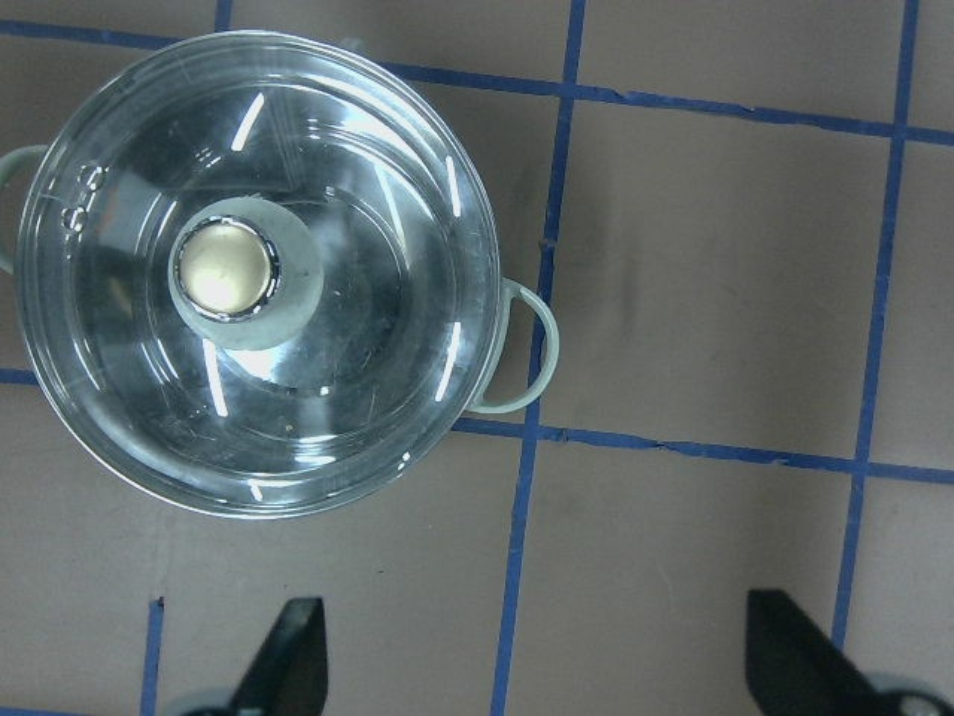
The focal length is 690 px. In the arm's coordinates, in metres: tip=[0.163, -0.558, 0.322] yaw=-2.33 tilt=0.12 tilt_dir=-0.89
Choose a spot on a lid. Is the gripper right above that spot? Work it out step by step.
Lid: pixel (260, 272)
Where the gripper would land: (493, 453)
Error right in the image ≈ -0.101 m
Error up in the image ≈ 0.100 m
Image right, in the arm's axes = (cos(yaw), sin(yaw)) = (cos(-2.33), sin(-2.33)) = (-0.688, -0.725)
Image up, in the arm's axes = (-sin(yaw), cos(yaw)) = (0.725, -0.688)
Move = error right × image right + error up × image up = -0.101 × (-0.688, -0.725) + 0.100 × (0.725, -0.688) = (0.142, 0.004) m
New position = tip + move = (0.163, -0.558) + (0.142, 0.004) = (0.305, -0.554) m
Length of the move = √(0.142² + 0.004²) = 0.142 m
Lined up (within 0.02 m)? 0.142 ≥ 0.02, so no
